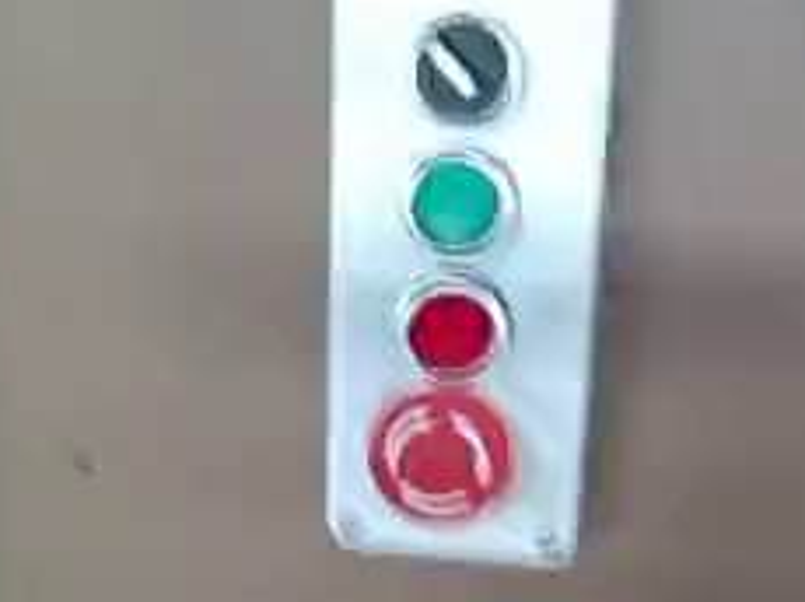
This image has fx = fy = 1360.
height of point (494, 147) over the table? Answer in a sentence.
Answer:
Its height is 7.1 cm.
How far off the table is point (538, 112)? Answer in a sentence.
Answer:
Its height is 7.0 cm.
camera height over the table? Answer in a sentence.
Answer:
The camera is at 43.0 cm.
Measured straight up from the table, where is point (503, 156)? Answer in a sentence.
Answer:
It's 7.1 cm up.
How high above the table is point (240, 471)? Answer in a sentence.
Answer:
Its height is 0.0 cm.
